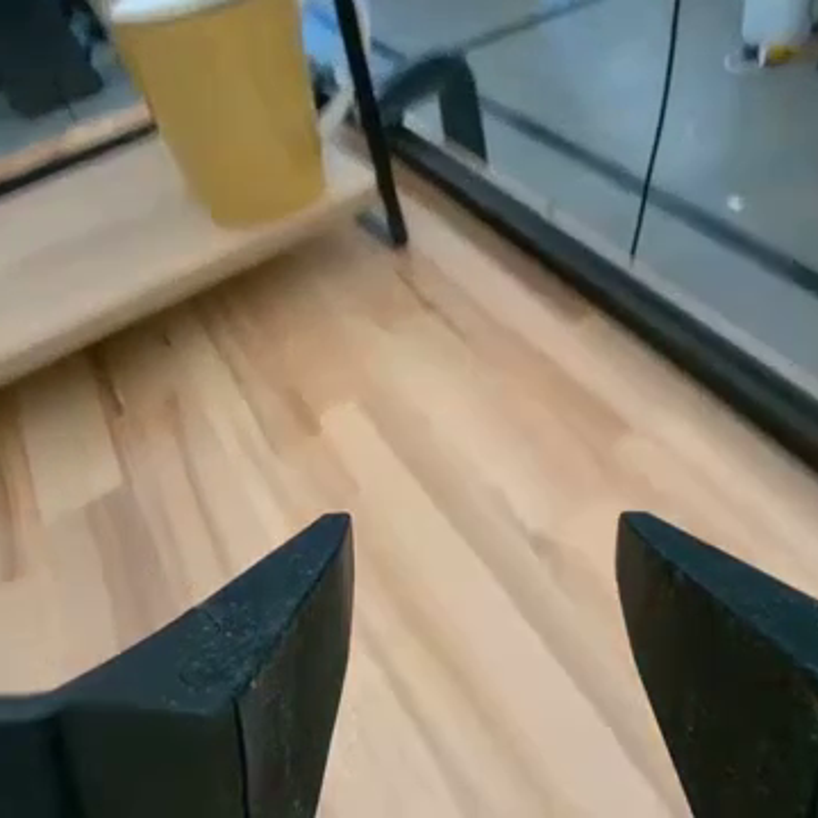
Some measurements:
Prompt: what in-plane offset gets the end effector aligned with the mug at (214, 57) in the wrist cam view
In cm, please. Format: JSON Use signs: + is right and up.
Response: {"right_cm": -11.2, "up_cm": 9.1}

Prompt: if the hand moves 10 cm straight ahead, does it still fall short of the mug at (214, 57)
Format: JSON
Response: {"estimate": true}

